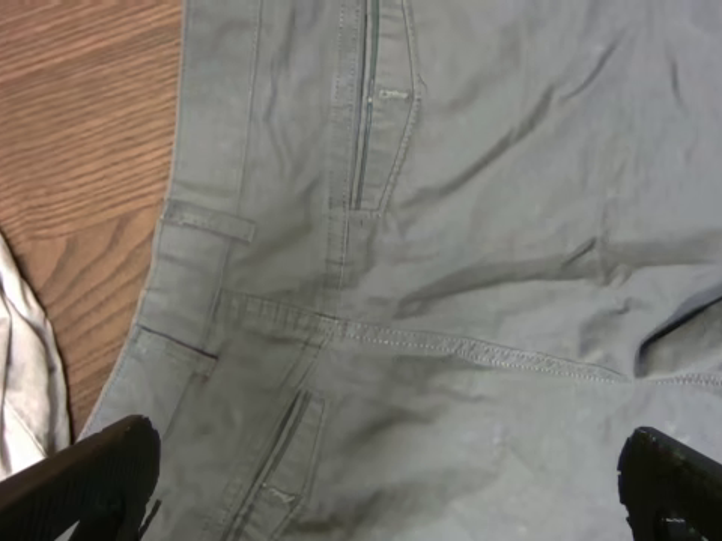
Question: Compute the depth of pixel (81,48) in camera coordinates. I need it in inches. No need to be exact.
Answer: 11 in

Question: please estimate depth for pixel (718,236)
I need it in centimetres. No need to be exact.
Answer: 29 cm

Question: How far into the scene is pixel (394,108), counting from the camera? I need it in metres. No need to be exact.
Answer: 0.28 m

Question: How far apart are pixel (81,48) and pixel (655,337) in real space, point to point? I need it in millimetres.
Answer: 378 mm

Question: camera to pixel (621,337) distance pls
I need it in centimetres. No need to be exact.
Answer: 29 cm

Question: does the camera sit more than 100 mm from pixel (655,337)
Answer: Yep

